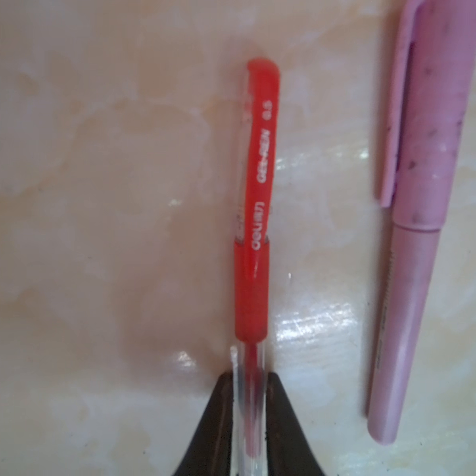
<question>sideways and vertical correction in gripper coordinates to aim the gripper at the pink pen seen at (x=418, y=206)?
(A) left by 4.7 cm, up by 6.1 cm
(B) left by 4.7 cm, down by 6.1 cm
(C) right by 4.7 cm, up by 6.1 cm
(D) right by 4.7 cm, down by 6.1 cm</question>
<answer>C</answer>
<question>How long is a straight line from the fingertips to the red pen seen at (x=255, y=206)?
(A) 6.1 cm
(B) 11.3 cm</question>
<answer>A</answer>
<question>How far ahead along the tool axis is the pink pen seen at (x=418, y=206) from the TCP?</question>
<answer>0.6 cm</answer>
